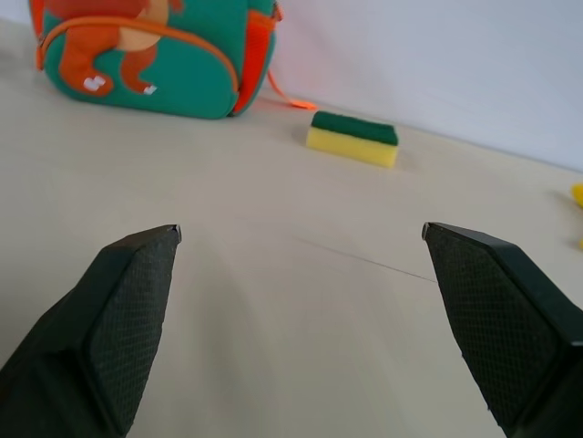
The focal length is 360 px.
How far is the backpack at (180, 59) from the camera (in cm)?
37.4
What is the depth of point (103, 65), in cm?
36.4
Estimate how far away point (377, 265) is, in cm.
23.2
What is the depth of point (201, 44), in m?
0.381
